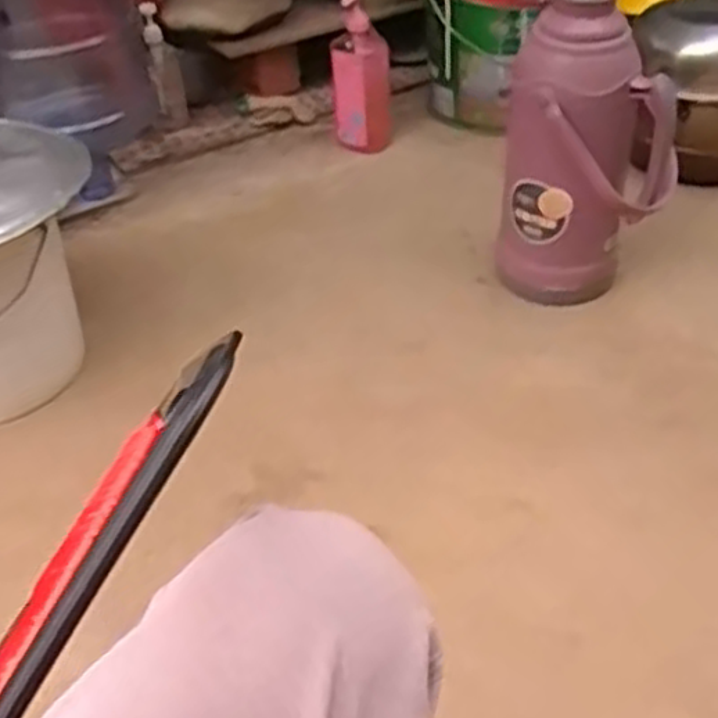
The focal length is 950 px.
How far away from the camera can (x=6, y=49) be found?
134.8 cm

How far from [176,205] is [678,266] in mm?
759

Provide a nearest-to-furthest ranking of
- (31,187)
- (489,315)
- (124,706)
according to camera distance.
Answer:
(124,706), (31,187), (489,315)

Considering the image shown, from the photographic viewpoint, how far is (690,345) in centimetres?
120.5

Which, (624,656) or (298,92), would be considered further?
(298,92)

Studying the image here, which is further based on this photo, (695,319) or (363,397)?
(695,319)

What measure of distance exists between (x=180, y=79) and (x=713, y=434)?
1.11 m

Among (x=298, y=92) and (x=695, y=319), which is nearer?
(x=695, y=319)

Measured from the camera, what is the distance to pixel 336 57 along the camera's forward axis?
1540 millimetres

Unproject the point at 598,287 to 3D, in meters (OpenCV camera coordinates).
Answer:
(0.321, -0.096, 1.265)

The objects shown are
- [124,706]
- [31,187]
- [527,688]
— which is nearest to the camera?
[124,706]

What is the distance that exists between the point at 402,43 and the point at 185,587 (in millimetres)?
1674

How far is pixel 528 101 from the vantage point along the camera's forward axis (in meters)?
1.08

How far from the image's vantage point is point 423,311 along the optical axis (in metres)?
1.22

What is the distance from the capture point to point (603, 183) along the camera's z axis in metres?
1.15

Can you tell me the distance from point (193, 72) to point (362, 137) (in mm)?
345

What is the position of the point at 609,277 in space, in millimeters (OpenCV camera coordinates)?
(338, -110, 1274)

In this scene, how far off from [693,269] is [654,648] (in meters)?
0.64

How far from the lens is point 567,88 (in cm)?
107.3

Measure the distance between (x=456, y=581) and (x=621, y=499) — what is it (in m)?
0.22

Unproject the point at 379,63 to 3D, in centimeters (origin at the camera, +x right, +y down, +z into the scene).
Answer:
(3.3, -48.8, 154.1)

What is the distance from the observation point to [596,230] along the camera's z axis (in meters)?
1.19

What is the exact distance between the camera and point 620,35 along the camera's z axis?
1.06 m
